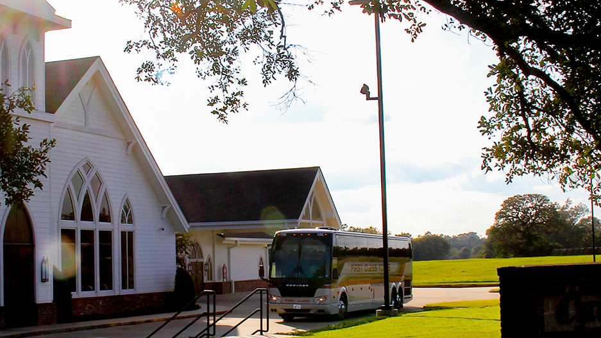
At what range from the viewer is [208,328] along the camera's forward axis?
20.0 meters

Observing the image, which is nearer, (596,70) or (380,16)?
(596,70)

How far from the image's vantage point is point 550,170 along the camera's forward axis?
12.6 m

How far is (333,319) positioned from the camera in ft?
100

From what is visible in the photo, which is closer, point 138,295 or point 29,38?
point 29,38

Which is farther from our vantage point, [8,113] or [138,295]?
[138,295]

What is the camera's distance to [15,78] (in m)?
23.3

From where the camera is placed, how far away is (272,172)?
44.1 metres

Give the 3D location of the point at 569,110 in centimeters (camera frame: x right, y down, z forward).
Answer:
(344, -76, 1145)

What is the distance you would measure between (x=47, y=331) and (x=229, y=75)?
1325cm

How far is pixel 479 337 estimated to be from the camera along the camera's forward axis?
1768 cm

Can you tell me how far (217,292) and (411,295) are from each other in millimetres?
9520

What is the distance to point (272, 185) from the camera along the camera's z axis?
42.8 metres

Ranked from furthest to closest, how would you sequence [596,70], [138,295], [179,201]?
[179,201] > [138,295] > [596,70]

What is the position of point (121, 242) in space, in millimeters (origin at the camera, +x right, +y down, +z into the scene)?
(-6036, 2471, 28340)

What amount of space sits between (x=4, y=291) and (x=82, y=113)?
6355 millimetres

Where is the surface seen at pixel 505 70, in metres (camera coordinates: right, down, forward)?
(2.74, -1.34, 11.86)

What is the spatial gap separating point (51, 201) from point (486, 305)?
56.4 ft

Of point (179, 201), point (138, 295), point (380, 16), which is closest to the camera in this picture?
point (380, 16)

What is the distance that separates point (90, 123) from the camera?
87.5ft

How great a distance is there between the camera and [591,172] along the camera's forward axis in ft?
40.0

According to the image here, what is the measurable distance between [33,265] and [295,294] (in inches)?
393

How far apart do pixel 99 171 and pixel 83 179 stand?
0.80m
